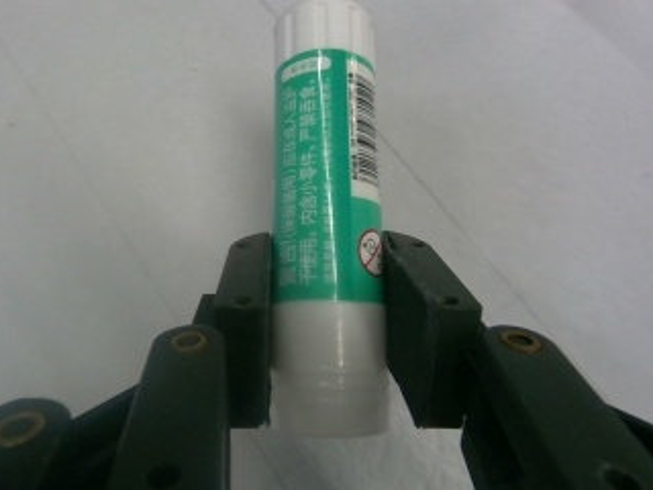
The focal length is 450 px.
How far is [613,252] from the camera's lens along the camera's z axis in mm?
148

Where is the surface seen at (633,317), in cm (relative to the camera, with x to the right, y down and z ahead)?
(9.3, 2.2, 14.4)

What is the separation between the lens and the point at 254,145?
15.3 cm

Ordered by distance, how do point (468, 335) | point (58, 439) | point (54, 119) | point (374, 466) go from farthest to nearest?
point (54, 119) → point (374, 466) → point (468, 335) → point (58, 439)

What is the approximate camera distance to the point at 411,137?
6.12 inches

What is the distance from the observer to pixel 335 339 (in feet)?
0.26

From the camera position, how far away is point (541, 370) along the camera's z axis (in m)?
0.07

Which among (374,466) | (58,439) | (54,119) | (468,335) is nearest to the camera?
(58,439)

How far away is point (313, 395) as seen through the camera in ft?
0.25

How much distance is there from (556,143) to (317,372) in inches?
4.90

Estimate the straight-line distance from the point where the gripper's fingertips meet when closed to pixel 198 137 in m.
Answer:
0.07

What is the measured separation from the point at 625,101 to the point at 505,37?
0.150 ft

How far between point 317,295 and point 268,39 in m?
0.12

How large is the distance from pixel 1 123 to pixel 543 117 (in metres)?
0.19

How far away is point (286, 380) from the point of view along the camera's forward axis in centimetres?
8.0

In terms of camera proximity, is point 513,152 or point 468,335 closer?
point 468,335

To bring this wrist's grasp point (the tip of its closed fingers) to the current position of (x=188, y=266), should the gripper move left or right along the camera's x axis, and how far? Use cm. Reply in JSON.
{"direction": "left", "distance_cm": 4.4}

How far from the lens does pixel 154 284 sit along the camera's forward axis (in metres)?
0.14

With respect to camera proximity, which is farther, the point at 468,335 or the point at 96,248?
the point at 96,248

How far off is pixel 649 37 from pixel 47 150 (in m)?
0.22

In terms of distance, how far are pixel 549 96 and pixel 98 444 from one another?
16.8 cm

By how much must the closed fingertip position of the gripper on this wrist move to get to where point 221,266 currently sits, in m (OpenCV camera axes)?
(-0.033, 0.001, 0.031)

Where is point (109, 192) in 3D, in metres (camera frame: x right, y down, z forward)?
(-0.076, -0.018, 0.148)

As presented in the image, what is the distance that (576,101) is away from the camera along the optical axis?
0.16 m

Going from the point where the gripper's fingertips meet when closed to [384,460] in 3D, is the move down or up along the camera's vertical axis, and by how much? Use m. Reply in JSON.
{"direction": "down", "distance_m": 0.057}

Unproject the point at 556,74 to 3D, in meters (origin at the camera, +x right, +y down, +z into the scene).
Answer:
(0.080, -0.060, 0.162)

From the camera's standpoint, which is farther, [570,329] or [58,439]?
[570,329]
